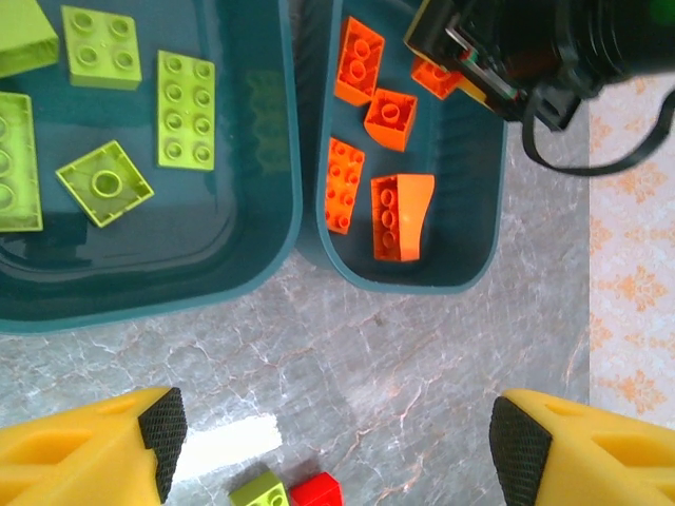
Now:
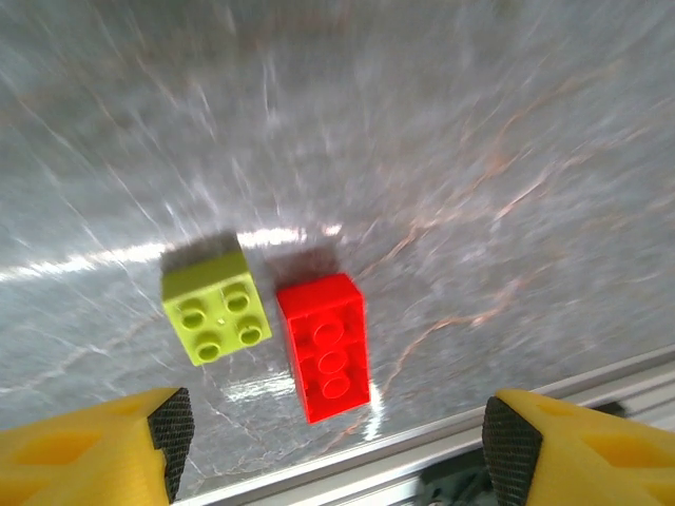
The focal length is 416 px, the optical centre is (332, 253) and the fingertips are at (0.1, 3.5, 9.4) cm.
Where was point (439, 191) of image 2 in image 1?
[367, 412]
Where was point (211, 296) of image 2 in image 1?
[263, 500]
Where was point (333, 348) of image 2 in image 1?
out of view
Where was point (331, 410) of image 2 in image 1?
out of view
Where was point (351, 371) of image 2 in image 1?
out of view
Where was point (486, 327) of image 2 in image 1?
[413, 491]
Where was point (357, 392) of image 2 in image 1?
out of view
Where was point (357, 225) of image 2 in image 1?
[327, 441]
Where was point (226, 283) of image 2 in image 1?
[269, 491]
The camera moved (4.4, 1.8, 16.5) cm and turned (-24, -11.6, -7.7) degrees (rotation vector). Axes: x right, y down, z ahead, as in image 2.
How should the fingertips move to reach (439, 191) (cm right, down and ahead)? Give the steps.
Same point in image 1: (367, 412)
Lens distortion: small
Corrected for the turn = (367, 412) rotated by (24, 11.6, 7.7) degrees = (440, 241)
Disparity in y = 241 - 191 = 50 px
Pixels from centre = 241 - 253 = -12 px
Depth = (focal length × move down - pixels from centre × move ahead) / disparity = (416 × 1.8 - (-12) × 16.5) / 50 = (748.8 - (-198)) / 50 = 946.8 / 50 = 18.9 cm
Right of the camera = (x - centre x) × depth / focal length = (439 - 332) × 18.9 / 416 = 4.9 cm
Down from the camera = (y - centre y) × depth / focal length = (191 - 253) × 18.9 / 416 = -2.8 cm
Offset = (right, down, depth) - fingertips = (4.9, -2.8, 18.9) - (0.1, 3.5, 9.4) = (4.8, -6.3, 9.5) cm
Is that point where the fingertips would close? no
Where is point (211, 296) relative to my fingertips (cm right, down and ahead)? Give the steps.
Same point in image 1: (263, 500)
Lens distortion: small
Corrected for the turn = (263, 500) rotated by (24, 11.6, 7.7) degrees = (335, 296)
Disparity in x = 335 - 211 = 124 px
Pixels from centre = 335 - 332 = 3 px
Depth = (focal length × move right - pixels from centre × move ahead) / disparity = (416 × 4.4 - 3 × 16.5) / 124 = (1830.4 - 49.5) / 124 = 1780.9 / 124 = 14.4 cm
Right of the camera = (x - centre x) × depth / focal length = (211 - 332) × 14.4 / 416 = -4.2 cm
Down from the camera = (y - centre y) × depth / focal length = (296 - 253) × 14.4 / 416 = 1.5 cm
Offset = (right, down, depth) - fingertips = (-4.2, 1.5, 14.4) - (0.1, 3.5, 9.4) = (-4.3, -2.0, 5.0) cm
Is that point where the fingertips would close? no
